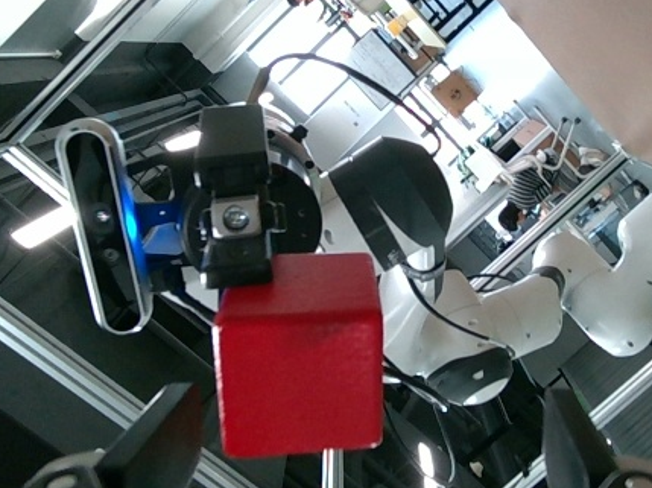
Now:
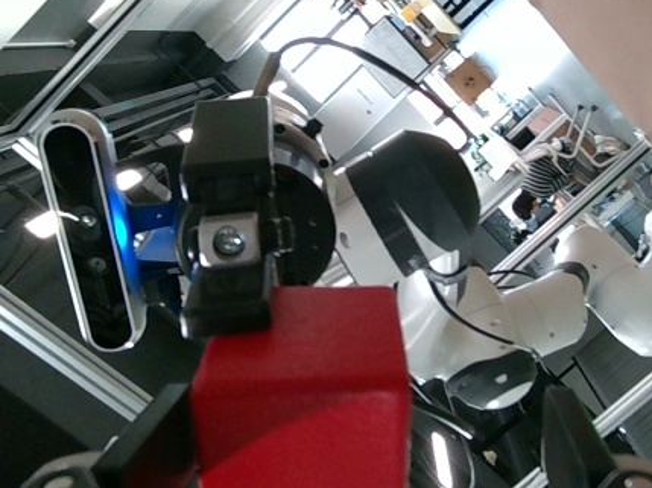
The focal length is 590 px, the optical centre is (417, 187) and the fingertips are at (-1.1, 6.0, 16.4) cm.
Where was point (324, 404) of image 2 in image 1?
[316, 332]
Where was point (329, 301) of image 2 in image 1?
[318, 263]
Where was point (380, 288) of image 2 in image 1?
[359, 254]
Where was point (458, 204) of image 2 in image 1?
[432, 202]
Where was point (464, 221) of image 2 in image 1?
[438, 219]
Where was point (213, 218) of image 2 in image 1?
[222, 199]
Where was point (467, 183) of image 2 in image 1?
[440, 183]
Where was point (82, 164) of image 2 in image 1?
[96, 167]
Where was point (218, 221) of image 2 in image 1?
[226, 201]
